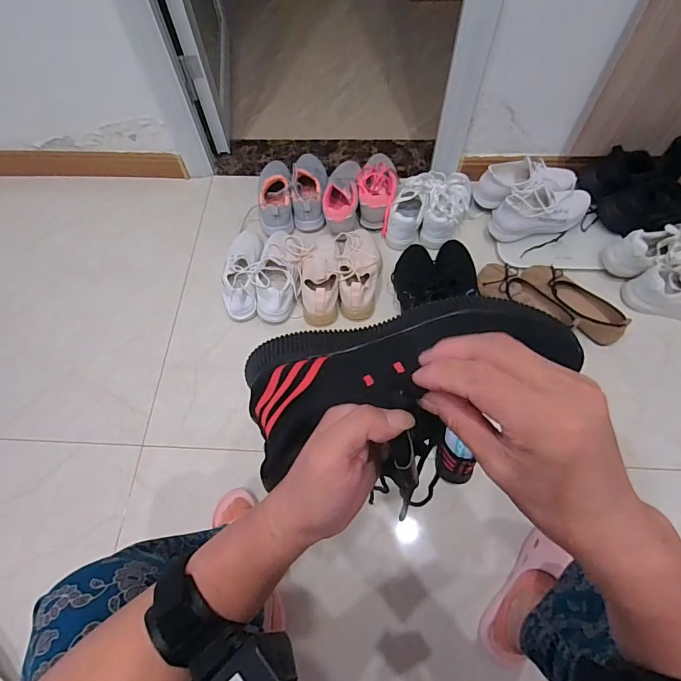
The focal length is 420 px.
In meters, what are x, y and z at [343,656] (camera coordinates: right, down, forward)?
(0.005, 0.514, 0.683)

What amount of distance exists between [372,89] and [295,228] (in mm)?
681

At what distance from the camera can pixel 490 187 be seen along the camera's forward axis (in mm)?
1032

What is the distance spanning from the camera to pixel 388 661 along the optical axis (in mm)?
683

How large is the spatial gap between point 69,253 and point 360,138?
86.7 centimetres

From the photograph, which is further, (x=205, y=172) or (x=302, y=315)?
(x=205, y=172)

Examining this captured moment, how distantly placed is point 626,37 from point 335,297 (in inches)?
29.73

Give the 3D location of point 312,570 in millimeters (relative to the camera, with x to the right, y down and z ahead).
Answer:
(-49, 400, 732)

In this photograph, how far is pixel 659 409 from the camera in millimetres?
856

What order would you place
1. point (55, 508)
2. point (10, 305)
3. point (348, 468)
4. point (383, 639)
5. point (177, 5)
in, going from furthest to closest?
point (10, 305) → point (177, 5) → point (55, 508) → point (383, 639) → point (348, 468)

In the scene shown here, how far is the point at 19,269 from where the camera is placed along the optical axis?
1.094 m

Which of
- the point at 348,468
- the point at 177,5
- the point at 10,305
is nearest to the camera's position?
the point at 348,468

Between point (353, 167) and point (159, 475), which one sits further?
point (353, 167)

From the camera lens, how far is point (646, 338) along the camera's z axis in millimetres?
921

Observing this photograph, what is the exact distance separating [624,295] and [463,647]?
792mm

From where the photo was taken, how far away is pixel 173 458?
0.840 metres

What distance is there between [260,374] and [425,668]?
0.652m

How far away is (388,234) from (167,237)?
0.581 m

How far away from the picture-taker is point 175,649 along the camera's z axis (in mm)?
239

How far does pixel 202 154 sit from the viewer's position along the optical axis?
3.666ft

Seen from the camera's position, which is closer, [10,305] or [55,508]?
[55,508]

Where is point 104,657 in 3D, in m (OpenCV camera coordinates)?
(-0.138, 0.185, 0.246)

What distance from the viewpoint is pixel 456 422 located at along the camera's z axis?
9.51 inches
